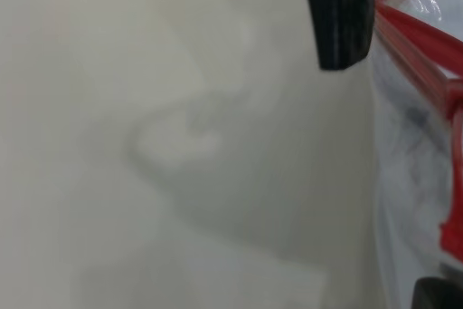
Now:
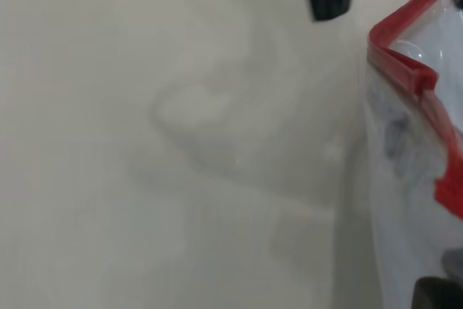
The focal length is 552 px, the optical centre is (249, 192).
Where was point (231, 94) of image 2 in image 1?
[174, 49]
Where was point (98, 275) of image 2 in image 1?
[22, 241]
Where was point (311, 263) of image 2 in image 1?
[255, 229]
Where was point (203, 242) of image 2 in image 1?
[139, 207]
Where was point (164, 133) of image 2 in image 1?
[100, 90]
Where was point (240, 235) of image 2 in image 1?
[180, 199]
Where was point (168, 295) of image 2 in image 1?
[99, 264]
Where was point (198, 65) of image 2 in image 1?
[139, 18]
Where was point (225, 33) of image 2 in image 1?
out of view
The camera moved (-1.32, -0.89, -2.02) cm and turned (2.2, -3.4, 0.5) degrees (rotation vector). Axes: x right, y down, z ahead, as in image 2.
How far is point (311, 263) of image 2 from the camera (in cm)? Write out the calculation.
Match in image 1: (255, 229)
Lens distortion: small
With the camera's turn undone = (255, 229) rotated by (-2.2, 3.4, -0.5) degrees = (288, 250)
Disparity in x = 288 - 311 = -23 px
Pixels from centre = 288 - 249 = 39 px
Depth = (focal length * move right - pixels from centre * move ahead) / disparity = (552 * (-1.32) - 39 * (-2.02)) / (-23) = (-728.64 - (-78.78)) / (-23) = -649.86 / (-23) = 28.3 cm
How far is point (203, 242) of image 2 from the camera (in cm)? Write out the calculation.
Match in image 1: (139, 207)
Lens distortion: small
With the camera's turn undone = (139, 207) rotated by (-2.2, 3.4, -0.5) degrees = (173, 229)
Disparity in x = 173 - 203 = -30 px
Pixels from centre = 173 - 249 = -76 px
Depth = (focal length * move right - pixels from centre * move ahead) / disparity = (552 * (-1.32) - (-76) * (-2.02)) / (-30) = (-728.64 - 153.52) / (-30) = -882.16 / (-30) = 29.4 cm
